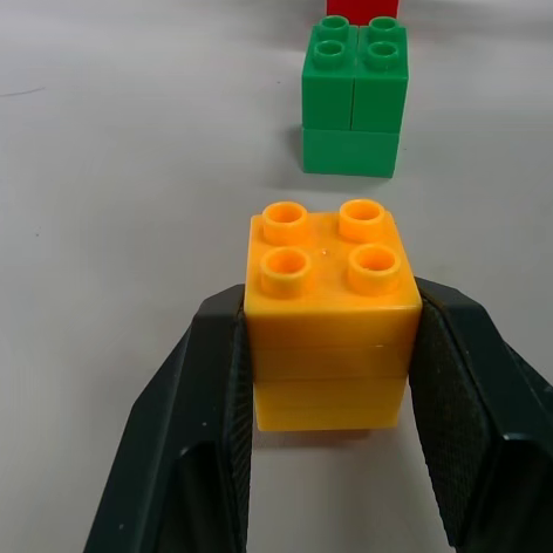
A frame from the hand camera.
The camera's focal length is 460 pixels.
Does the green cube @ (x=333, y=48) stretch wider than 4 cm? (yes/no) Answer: No.
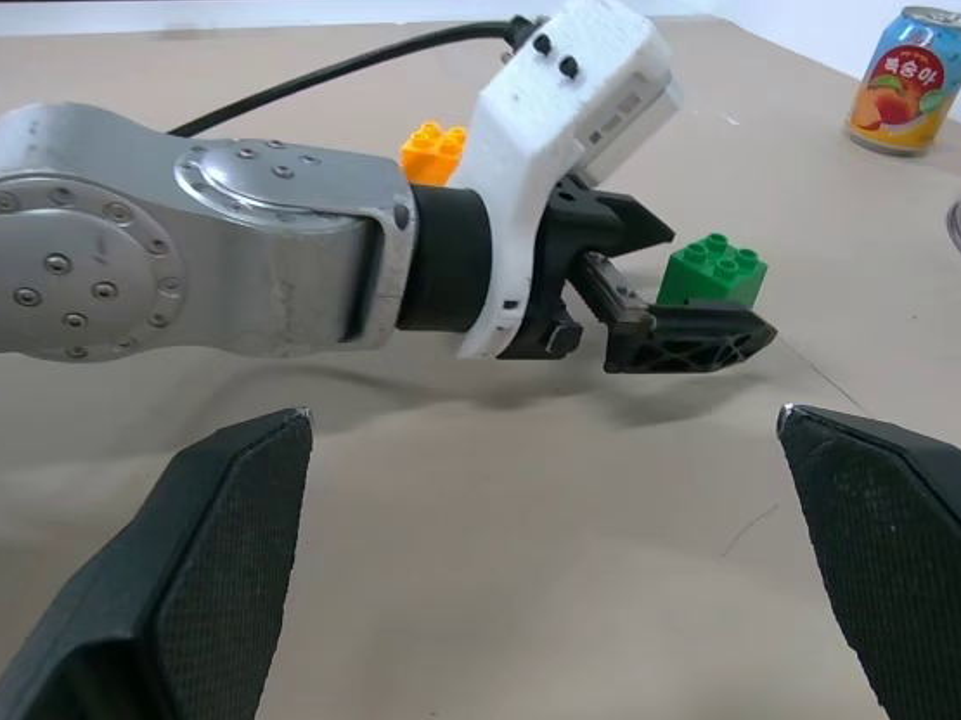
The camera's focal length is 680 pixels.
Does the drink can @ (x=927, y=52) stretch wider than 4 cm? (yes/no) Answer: Yes.
